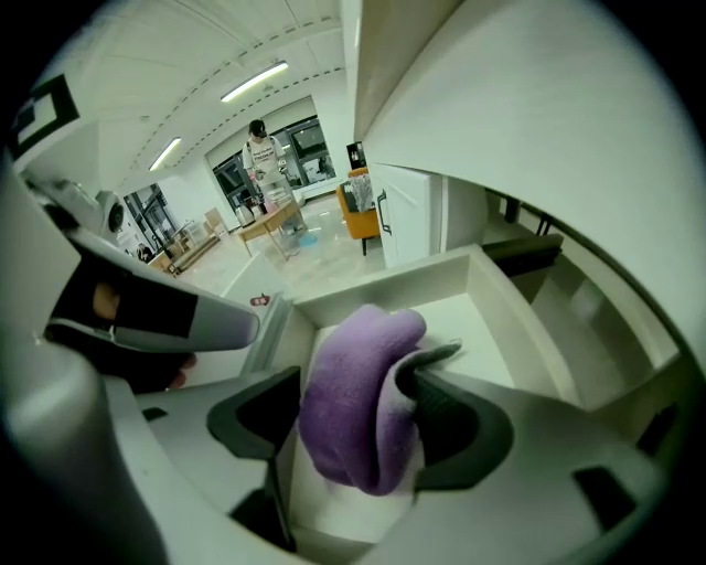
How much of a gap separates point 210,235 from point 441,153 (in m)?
6.504

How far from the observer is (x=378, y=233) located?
114.2 cm

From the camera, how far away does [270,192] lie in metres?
1.628

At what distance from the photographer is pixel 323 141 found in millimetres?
3222

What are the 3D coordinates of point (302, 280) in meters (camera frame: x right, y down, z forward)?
(-0.390, -0.039, 1.255)

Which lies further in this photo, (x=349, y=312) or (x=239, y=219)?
(x=239, y=219)

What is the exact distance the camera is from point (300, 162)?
354.2 cm

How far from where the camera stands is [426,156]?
0.114 metres

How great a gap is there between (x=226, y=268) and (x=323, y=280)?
1889 millimetres

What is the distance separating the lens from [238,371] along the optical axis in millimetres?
120

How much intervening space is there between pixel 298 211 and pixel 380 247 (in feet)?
4.738

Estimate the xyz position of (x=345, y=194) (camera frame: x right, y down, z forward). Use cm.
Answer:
(-4.7, -57.8, 98.0)

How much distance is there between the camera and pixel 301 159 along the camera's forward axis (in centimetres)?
348.4

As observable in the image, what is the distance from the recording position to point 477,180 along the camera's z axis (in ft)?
0.223

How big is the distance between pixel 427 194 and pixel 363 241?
1.104 metres

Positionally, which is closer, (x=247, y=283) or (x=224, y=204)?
(x=247, y=283)

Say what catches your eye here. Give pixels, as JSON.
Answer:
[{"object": "cloth", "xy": [357, 397]}]

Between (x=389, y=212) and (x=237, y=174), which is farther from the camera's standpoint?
(x=237, y=174)
